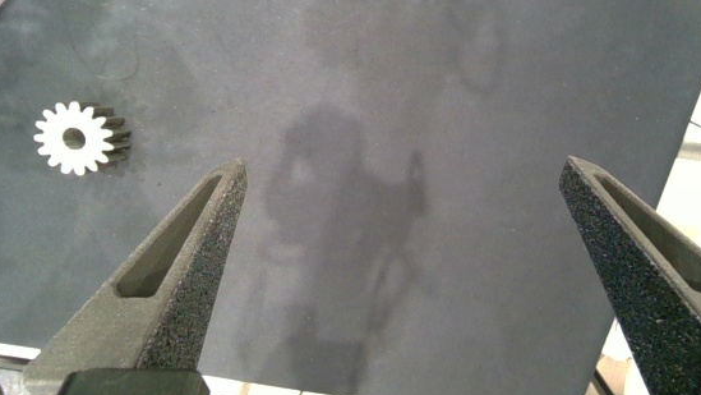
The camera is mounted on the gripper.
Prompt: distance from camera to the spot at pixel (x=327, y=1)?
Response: 0.311 metres

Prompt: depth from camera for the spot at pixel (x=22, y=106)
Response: 0.312 metres

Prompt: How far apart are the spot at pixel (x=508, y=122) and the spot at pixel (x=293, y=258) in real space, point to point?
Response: 0.213 metres

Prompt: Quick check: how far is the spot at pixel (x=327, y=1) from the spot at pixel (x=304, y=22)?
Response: 0.023 metres

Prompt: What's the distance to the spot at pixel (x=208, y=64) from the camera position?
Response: 0.315 metres

